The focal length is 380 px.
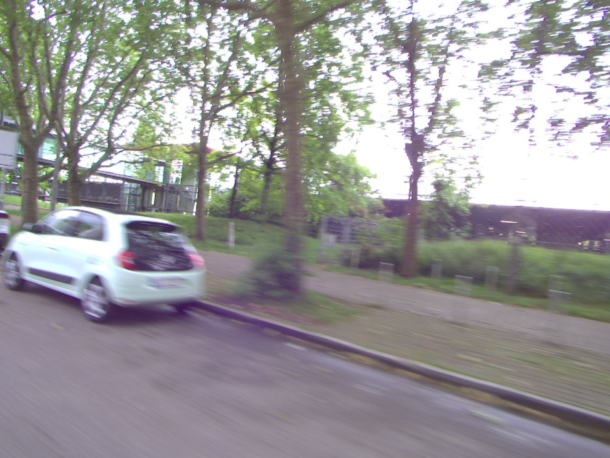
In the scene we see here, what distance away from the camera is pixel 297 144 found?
7450mm

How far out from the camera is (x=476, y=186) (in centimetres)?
1753

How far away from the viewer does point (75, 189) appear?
26.2 meters

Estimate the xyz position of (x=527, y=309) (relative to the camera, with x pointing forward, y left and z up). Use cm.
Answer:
(976, -587, -204)

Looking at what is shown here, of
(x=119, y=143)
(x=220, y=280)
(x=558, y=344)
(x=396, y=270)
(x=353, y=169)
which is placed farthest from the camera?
(x=119, y=143)

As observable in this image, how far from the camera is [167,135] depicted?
108 feet

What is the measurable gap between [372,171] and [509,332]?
71.0 feet

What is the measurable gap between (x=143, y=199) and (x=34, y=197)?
122ft

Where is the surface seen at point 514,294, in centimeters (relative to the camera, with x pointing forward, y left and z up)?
(1150, -650, -196)

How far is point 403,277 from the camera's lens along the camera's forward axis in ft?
43.7

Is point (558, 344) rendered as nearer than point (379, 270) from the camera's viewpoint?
Yes

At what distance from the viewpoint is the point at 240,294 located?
757cm

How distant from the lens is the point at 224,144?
28.0 meters

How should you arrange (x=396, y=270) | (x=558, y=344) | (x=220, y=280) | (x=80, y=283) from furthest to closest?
(x=396, y=270) → (x=220, y=280) → (x=558, y=344) → (x=80, y=283)

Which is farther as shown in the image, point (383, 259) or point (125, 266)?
point (383, 259)

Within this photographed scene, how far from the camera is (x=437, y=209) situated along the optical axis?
2957 cm

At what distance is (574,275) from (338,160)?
14.8 m

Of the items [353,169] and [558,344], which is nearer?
[558,344]

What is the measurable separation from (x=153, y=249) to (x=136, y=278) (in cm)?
51

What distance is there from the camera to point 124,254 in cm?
538

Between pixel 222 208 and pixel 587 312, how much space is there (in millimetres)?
35088

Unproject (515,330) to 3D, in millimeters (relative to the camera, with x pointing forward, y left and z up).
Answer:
(7243, -4119, -1896)

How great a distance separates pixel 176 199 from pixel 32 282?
4308 centimetres
